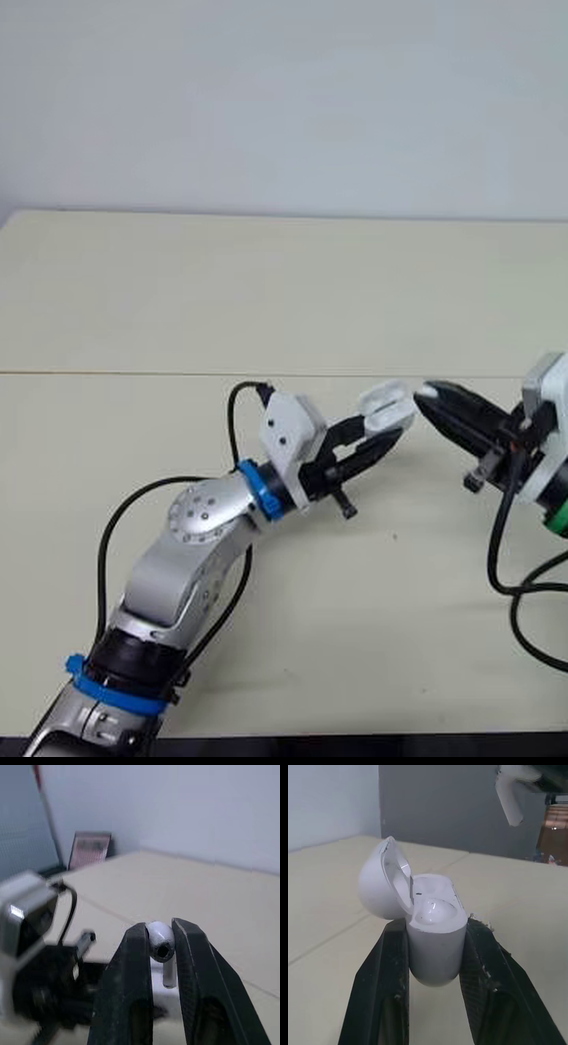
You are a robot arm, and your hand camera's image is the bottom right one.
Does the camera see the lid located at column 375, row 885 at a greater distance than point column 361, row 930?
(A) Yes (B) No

B

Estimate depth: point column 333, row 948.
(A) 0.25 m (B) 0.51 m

A

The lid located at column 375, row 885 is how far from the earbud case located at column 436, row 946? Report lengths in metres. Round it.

0.03 m

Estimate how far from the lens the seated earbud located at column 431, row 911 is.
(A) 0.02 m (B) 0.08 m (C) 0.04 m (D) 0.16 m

B

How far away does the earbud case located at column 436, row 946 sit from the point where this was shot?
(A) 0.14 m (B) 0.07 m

B

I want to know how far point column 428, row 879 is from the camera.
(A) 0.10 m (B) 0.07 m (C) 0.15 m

A

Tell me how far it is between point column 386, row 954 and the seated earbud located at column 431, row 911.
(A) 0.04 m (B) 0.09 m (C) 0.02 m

C

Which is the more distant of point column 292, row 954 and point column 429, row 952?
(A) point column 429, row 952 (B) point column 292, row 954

B

